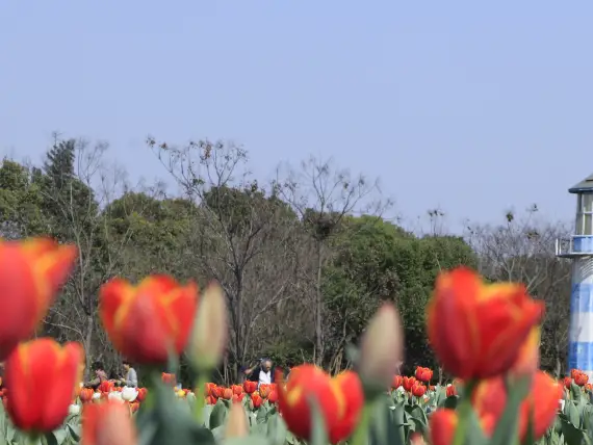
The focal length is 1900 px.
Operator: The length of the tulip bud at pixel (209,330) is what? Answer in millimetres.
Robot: 54 millimetres.
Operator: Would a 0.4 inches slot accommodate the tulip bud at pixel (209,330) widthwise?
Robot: No.
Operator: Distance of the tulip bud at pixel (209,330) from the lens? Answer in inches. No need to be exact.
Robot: 45 inches.
